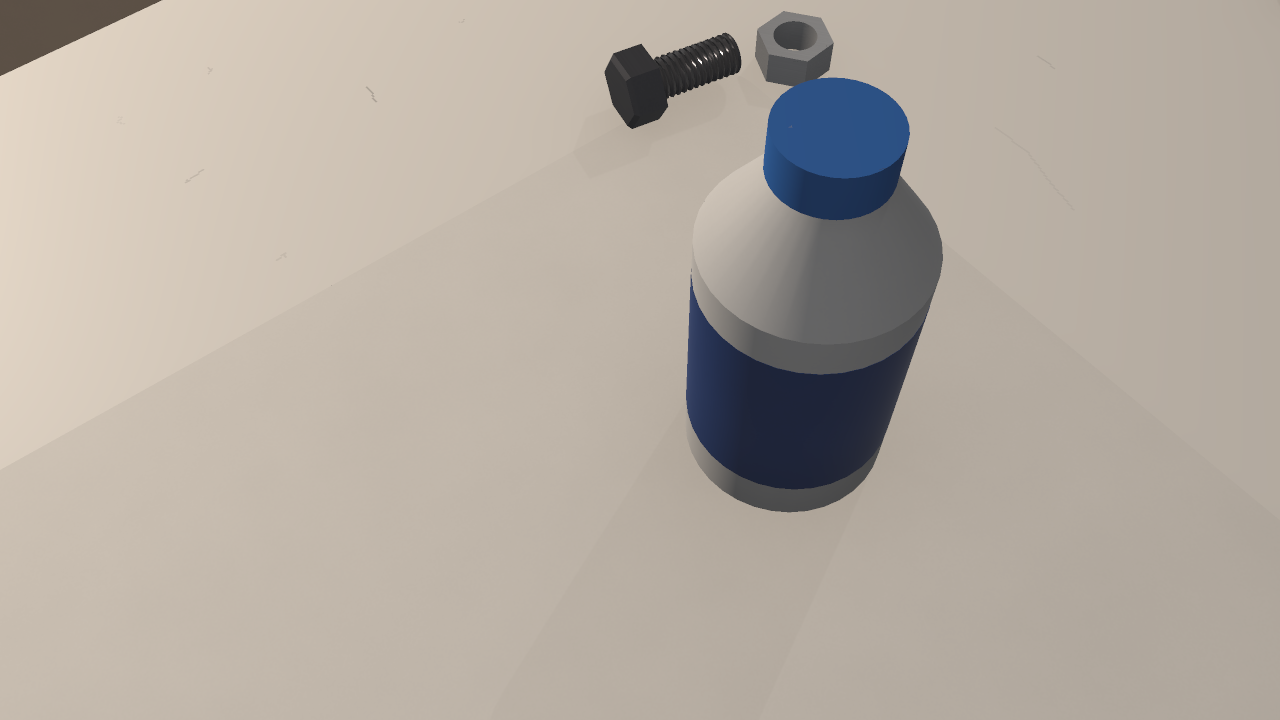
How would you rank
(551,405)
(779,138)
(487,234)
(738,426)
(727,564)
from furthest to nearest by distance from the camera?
(487,234) → (551,405) → (727,564) → (738,426) → (779,138)

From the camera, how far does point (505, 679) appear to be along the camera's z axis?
0.29 meters

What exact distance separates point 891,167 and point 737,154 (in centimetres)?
17.7

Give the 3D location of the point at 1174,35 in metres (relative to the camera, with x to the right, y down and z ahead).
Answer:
(0.212, -0.129, 0.433)

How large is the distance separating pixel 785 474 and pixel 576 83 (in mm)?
195

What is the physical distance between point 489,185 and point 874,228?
19.0 cm

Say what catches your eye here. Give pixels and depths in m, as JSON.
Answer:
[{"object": "nut", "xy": [795, 38], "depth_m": 0.427}]

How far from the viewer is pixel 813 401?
0.27 meters

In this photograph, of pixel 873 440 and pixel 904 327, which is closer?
pixel 904 327

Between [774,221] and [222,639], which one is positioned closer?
[774,221]

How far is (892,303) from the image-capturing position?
24.8cm

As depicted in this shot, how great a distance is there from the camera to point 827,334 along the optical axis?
0.810ft

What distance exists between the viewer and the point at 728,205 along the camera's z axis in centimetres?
25.6

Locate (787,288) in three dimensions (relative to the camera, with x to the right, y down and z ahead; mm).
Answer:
(33, -16, 245)

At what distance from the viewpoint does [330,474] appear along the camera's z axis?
12.97 inches

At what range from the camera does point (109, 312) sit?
1.197ft

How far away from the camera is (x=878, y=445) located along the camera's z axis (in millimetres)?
312

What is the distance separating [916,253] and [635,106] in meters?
0.17
